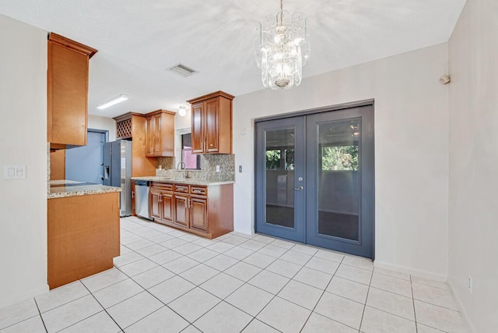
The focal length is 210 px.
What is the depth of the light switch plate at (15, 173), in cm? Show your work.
Endpoints: (4, 172), (26, 172)
Actual size ≈ 18.7 cm
Size in pixels = 26 - 4 = 22 px
Distance from the camera = focal length * actual size / size in pixels = 210 * 18.7 / 22 = 178.5 cm
